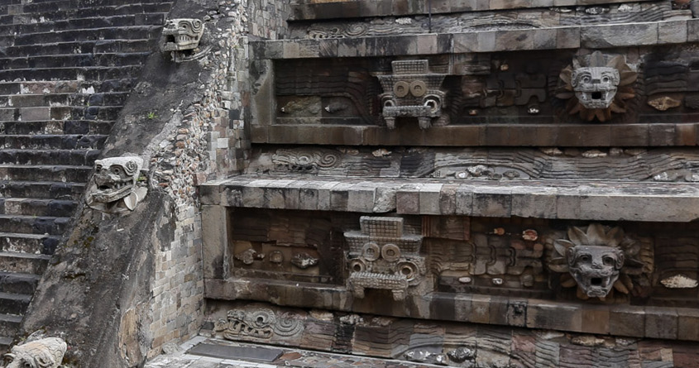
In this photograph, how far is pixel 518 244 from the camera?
756 centimetres

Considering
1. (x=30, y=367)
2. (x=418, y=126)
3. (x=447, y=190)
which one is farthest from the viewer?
(x=418, y=126)

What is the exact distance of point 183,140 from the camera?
759 centimetres

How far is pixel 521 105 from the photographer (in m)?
9.00

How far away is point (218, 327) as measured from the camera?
780cm

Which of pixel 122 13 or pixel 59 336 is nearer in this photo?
pixel 59 336

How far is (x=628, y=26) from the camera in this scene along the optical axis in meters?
8.49

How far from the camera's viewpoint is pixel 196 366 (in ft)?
21.6

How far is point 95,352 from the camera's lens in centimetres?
583

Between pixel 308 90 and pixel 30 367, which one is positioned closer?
pixel 30 367

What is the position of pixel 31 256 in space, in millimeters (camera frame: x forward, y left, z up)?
(6935, 3215, -745)

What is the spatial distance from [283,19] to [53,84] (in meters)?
3.52

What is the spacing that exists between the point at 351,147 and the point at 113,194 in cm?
350

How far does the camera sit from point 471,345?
758cm

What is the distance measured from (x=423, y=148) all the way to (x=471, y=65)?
1.10m

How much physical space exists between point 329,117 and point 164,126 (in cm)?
244

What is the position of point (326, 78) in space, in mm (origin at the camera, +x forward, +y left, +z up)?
(9284, 329, 1307)

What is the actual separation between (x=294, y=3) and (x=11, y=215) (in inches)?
215

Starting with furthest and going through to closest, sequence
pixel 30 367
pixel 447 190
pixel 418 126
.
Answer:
pixel 418 126 → pixel 447 190 → pixel 30 367

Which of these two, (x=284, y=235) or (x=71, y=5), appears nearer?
(x=284, y=235)

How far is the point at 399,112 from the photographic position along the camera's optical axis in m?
8.86

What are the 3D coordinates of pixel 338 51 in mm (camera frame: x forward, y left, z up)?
(8964, 172, 1583)

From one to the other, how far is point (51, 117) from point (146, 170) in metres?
2.30
